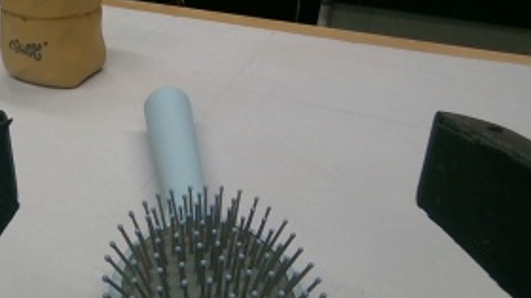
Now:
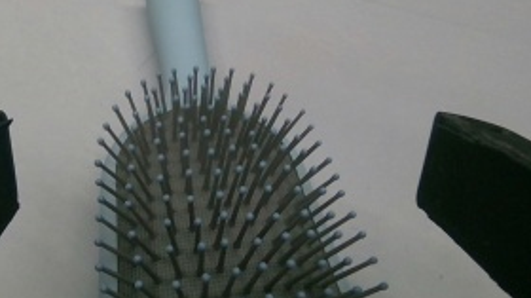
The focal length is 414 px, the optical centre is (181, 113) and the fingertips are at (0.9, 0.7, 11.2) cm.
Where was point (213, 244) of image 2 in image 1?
out of view
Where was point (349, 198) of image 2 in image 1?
out of view
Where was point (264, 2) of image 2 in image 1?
[253, 121]
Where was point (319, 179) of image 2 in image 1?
[306, 282]
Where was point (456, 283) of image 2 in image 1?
out of view
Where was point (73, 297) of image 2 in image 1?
out of view
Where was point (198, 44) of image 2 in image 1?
[194, 165]
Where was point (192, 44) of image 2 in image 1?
[189, 165]
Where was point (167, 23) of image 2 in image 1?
[166, 147]
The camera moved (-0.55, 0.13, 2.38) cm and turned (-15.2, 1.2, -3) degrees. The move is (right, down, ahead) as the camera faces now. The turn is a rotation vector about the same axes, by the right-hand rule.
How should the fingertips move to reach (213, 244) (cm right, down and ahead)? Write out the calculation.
In image 1: out of view, so can't triangulate
Depth ≈ 9.4 cm
Right of the camera = (x - centre x) * depth / focal length = (213 - 181) * 9.4 / 414 = 0.7 cm
Down from the camera = (y - centre y) * depth / focal length = (244 - 113) * 9.4 / 414 = 3.0 cm
Offset = (right, down, depth) - fingertips = (0.7, 3.0, 9.4) - (0.9, 0.7, 11.2) = (-0.2, 2.3, -1.8) cm
If I closed now, would that point be between the fingertips? maybe
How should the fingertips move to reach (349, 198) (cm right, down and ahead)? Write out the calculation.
In image 1: out of view, so can't triangulate
Depth ≈ 15.6 cm
Right of the camera = (x - centre x) * depth / focal length = (349 - 181) * 15.6 / 414 = 6.3 cm
Down from the camera = (y - centre y) * depth / focal length = (198 - 113) * 15.6 / 414 = 3.2 cm
Offset = (right, down, depth) - fingertips = (6.3, 3.2, 15.6) - (0.9, 0.7, 11.2) = (5.4, 2.5, 4.4) cm
If I closed now, would that point be between the fingertips? no
